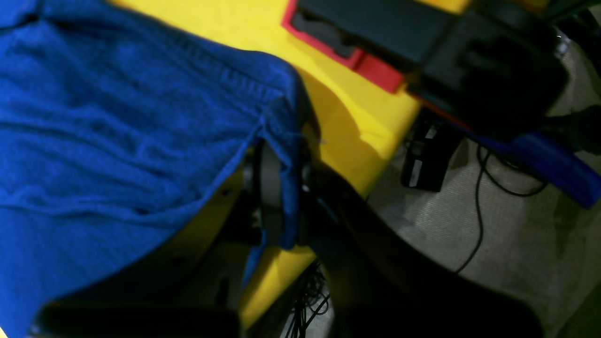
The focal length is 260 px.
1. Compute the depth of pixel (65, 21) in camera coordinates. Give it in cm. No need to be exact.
14 cm
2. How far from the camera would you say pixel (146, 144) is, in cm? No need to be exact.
14 cm
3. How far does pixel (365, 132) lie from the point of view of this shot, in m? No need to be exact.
0.12 m
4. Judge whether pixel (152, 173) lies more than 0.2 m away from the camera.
no
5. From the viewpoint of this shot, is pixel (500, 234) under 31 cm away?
no
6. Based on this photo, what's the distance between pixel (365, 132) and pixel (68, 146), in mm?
175 mm
